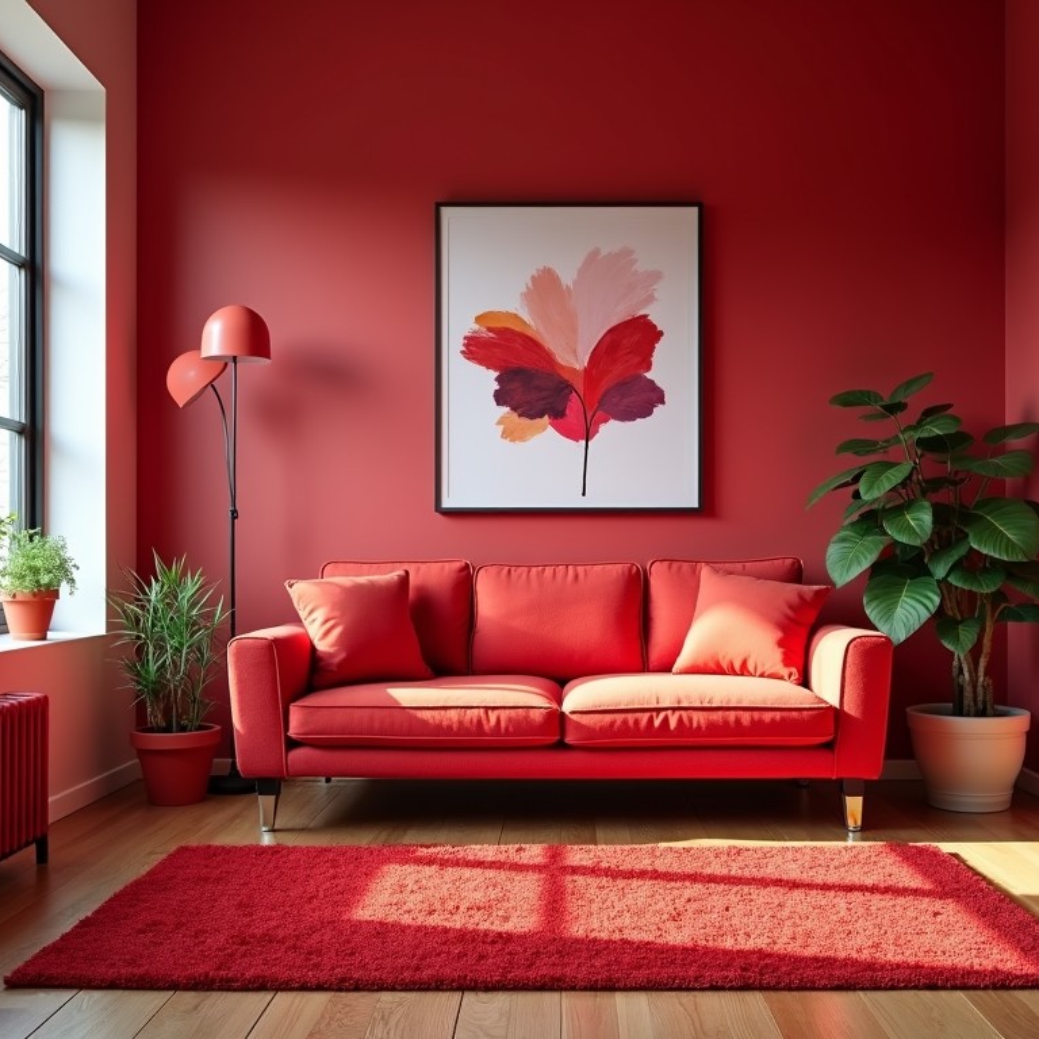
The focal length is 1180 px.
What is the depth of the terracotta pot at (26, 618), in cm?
393.6
